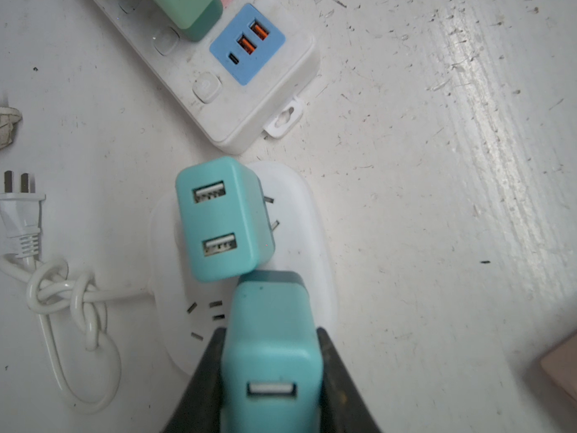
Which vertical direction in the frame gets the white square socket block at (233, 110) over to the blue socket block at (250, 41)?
up
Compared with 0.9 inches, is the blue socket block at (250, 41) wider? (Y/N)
Y
